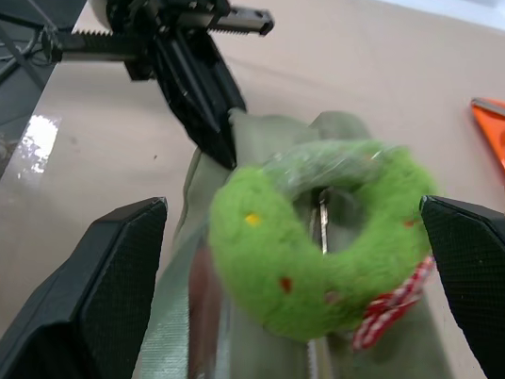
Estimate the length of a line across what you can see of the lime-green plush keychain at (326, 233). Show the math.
True span ≈ 5.8 cm
Endpoints: (303, 144), (351, 328)
Span in the image = √((351 − 303)² + (328 − 144)²) = 190 px
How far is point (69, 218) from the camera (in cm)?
26.6
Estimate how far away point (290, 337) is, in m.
0.11
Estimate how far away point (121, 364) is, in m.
0.07
